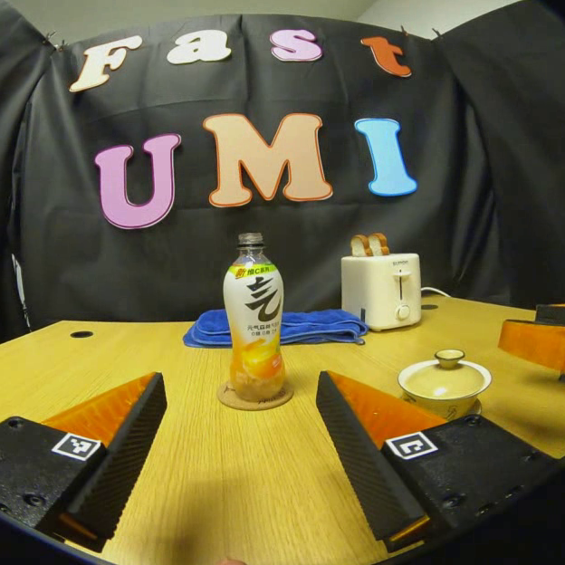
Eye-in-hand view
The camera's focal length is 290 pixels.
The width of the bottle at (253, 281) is 52 mm.
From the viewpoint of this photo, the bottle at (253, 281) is 266 mm away.
